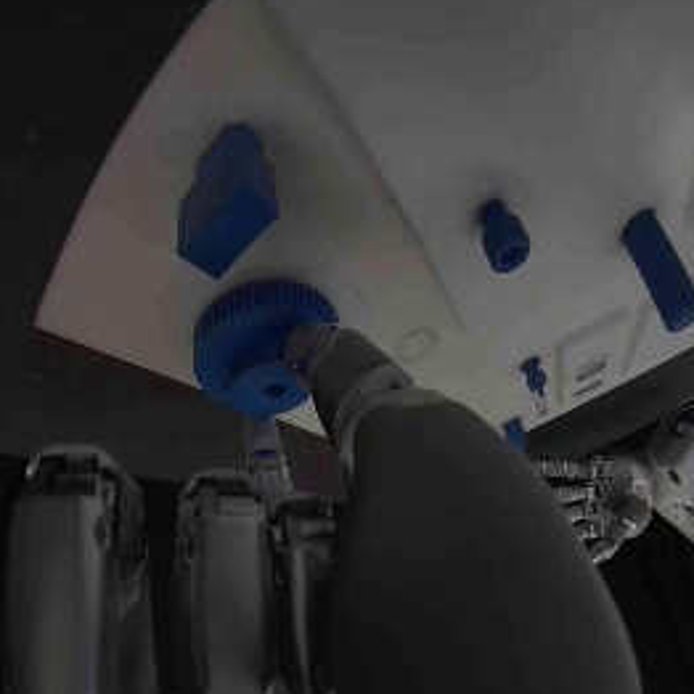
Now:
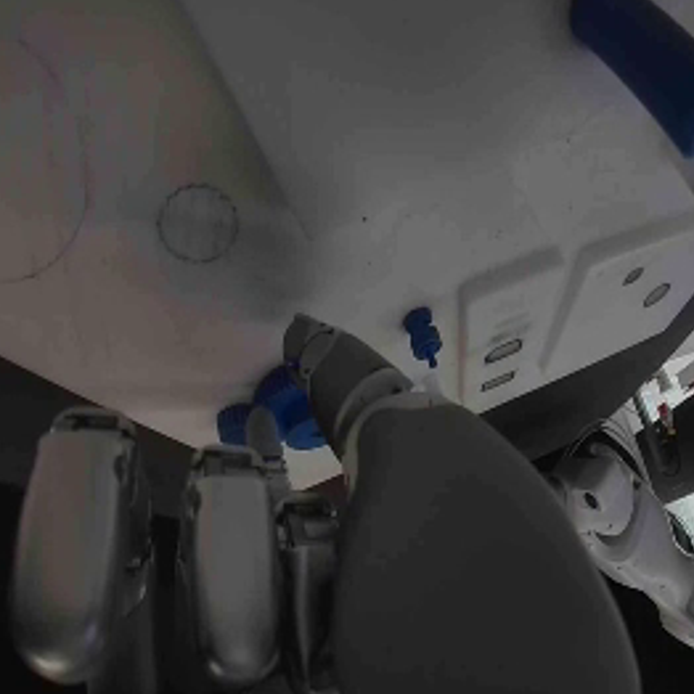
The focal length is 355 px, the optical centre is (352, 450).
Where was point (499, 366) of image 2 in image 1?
[588, 380]
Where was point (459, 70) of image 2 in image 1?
[560, 277]
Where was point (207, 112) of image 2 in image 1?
[429, 301]
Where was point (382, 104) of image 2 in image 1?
[521, 298]
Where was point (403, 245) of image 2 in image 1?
[523, 332]
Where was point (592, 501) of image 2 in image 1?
[675, 477]
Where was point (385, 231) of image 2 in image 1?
[513, 329]
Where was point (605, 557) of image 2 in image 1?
[691, 527]
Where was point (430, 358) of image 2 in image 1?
[539, 388]
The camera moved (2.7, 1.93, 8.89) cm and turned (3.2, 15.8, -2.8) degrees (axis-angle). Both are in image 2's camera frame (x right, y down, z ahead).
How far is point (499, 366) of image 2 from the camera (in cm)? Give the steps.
Match in image 1: (588, 380)
Lens distortion: too large to triangulate
Estimated depth ≈ 20.9 cm
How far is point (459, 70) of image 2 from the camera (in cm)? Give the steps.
Match in image 1: (560, 277)
Lens distortion: too large to triangulate
Estimated depth ≈ 5.7 cm
